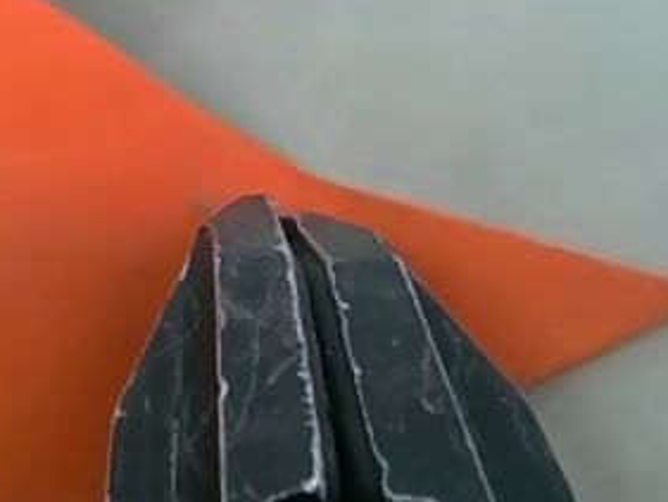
(1) Measure pixel <555, 174> to pixel <426, 393>, straight line. In m, please.
Solution: approx 0.054m
(2) Depth estimate for pixel <574, 415>, please. In m, please.
Solution: Maybe 0.099m.
(3) Give me the depth of pixel <612, 393>. In m, please.
Solution: Somewhere near 0.101m.
(4) What is the depth value of pixel <555, 174>, in m?
Solution: Approximately 0.114m.
